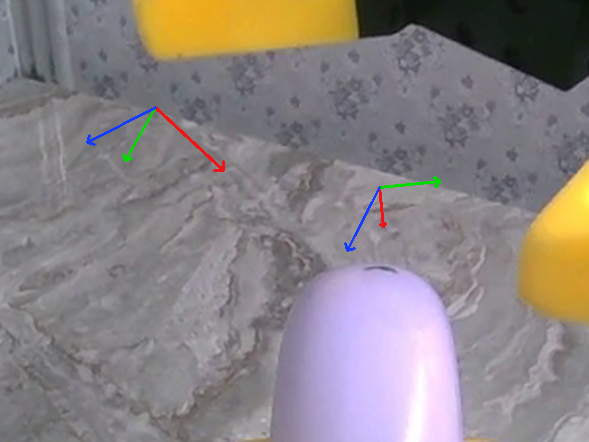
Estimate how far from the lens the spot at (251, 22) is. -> From where the picture was taken, the spot at (251, 22) is about 17.6 centimetres away.
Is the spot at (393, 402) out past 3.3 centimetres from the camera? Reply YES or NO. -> YES
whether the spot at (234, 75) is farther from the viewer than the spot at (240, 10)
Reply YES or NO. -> YES
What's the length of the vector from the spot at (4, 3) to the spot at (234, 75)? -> distance from the spot at (4, 3) to the spot at (234, 75) is roughly 25.9 centimetres
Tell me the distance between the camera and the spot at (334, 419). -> The spot at (334, 419) lies at roughly 7.1 centimetres from the camera.
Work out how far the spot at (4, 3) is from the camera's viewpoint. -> The depth of the spot at (4, 3) is 83.8 centimetres.
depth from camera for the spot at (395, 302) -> By my estimate, the spot at (395, 302) is 7.7 centimetres from the camera.
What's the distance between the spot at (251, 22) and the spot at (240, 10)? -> As the crow flies, the spot at (251, 22) to the spot at (240, 10) is 0.4 centimetres.
